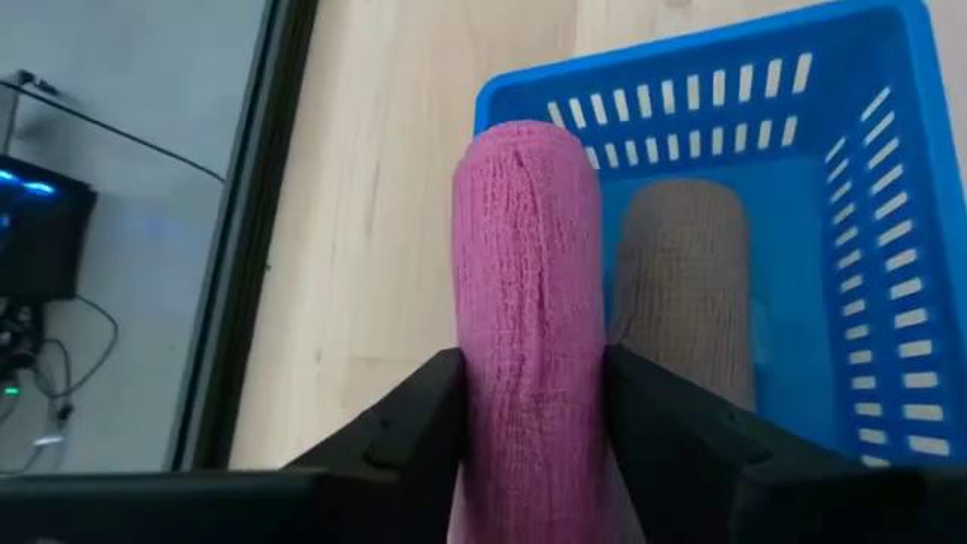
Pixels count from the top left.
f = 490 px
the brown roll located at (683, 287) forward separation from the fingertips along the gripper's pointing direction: 0.02 meters
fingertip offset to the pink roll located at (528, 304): Left: 0.00 meters / up: 0.02 meters / back: 0.01 meters
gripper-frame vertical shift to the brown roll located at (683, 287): Up: 0.01 meters
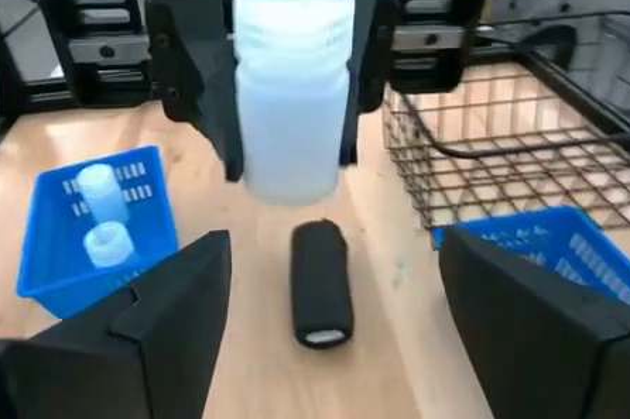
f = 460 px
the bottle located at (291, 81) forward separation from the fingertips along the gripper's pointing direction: 0.02 meters
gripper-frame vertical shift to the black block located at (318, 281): Down: 0.14 meters
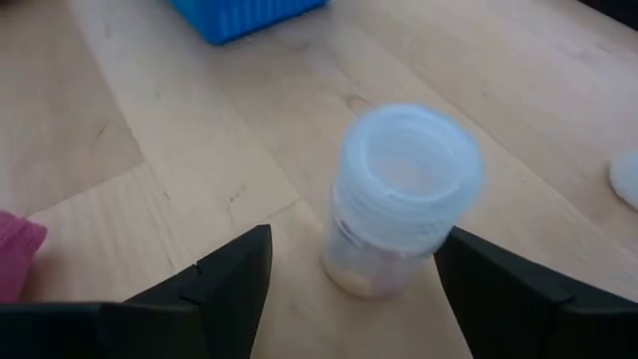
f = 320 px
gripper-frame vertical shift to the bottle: Up: 0.03 meters
